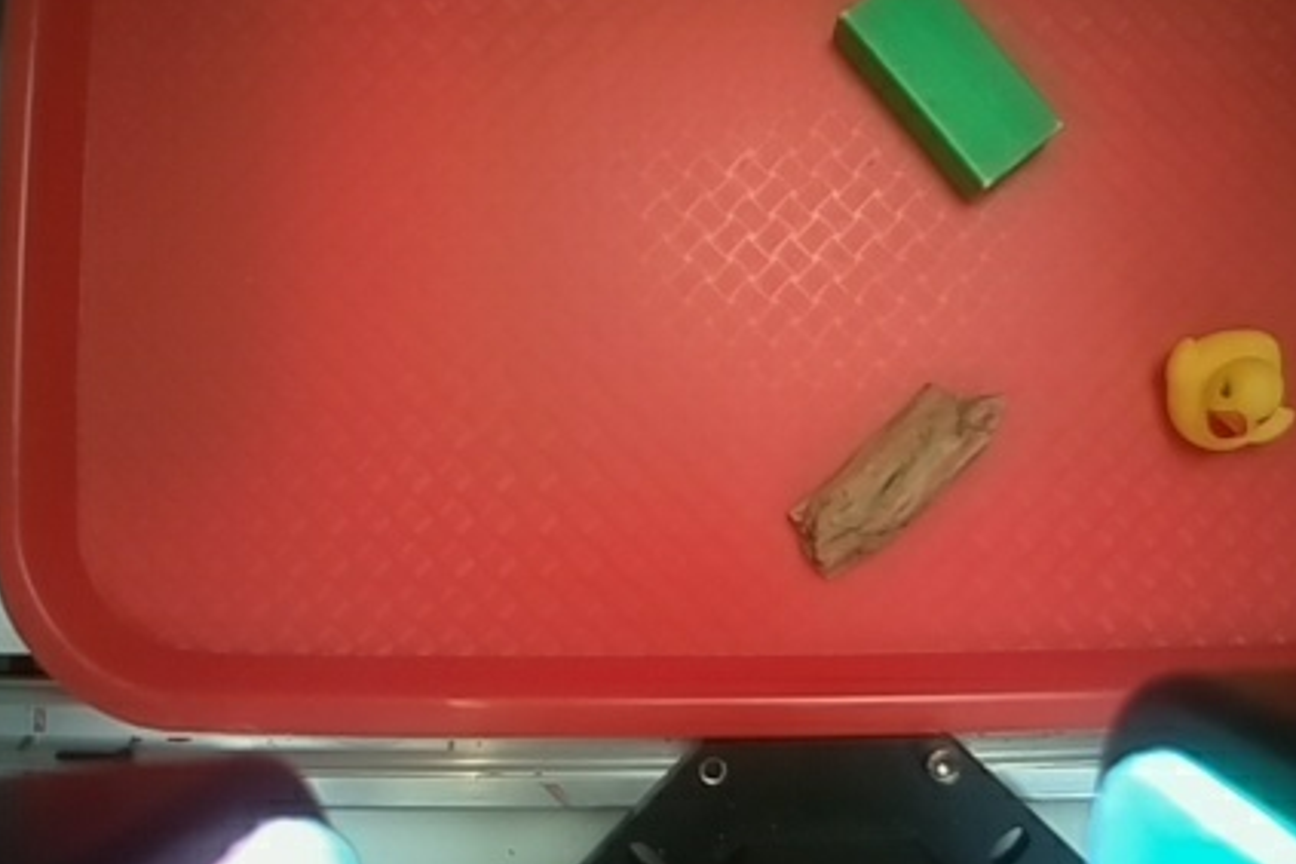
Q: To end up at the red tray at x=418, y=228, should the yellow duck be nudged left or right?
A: left
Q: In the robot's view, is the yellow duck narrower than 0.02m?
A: no
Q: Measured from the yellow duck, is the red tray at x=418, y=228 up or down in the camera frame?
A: up
